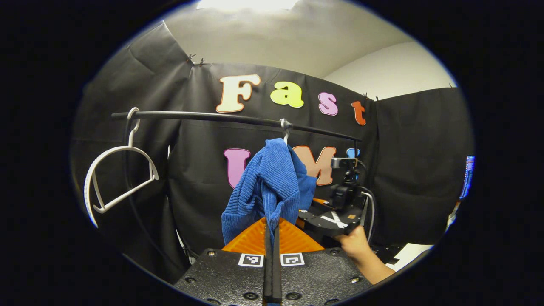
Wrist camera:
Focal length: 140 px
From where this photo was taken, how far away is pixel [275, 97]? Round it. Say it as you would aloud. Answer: seventy-seven centimetres
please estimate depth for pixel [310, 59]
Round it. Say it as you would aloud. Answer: one hundred fifty-seven centimetres
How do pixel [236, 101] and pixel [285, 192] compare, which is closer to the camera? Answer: pixel [285, 192]
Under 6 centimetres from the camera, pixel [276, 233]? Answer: no
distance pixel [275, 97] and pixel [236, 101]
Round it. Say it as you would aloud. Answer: twenty-four centimetres
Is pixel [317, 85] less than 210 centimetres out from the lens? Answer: yes
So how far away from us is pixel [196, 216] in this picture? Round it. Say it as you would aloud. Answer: sixty-two centimetres
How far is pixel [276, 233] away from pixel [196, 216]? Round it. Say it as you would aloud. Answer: seventy-five centimetres
